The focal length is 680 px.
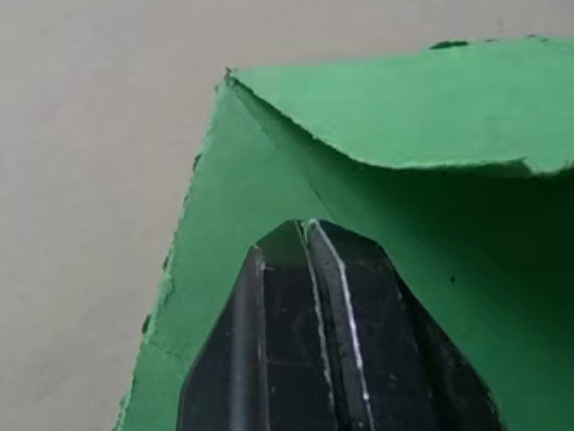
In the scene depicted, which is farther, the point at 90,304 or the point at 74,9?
the point at 74,9

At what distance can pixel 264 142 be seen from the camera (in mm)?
118

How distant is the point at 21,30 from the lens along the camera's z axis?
0.152 metres

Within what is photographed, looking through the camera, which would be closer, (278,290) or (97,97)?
(278,290)

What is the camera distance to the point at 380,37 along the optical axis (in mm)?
159

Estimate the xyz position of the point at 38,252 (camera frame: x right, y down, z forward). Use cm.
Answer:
(-4.3, 0.6, 11.5)

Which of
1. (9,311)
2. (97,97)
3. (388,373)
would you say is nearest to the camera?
(388,373)

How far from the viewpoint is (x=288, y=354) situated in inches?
2.51

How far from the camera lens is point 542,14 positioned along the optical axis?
0.169m

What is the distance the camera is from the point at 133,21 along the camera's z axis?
15.7 cm

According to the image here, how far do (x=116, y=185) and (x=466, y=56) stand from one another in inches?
2.66

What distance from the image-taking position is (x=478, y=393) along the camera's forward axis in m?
0.066

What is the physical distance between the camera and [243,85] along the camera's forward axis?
138 millimetres

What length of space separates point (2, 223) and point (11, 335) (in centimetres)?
2.3

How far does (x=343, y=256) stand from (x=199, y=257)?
4.0cm

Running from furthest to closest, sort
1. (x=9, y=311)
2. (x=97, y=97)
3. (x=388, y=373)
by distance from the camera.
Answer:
(x=97, y=97), (x=9, y=311), (x=388, y=373)

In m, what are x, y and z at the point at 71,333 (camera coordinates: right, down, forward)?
(-0.034, 0.019, 0.105)

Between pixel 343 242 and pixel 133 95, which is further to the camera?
pixel 133 95

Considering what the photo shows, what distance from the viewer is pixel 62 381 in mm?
100

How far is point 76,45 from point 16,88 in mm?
18

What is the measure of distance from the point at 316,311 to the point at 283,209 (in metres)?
0.041

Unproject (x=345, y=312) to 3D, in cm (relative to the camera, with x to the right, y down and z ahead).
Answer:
(0.6, 0.9, 6.7)

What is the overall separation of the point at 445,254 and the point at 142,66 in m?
0.078
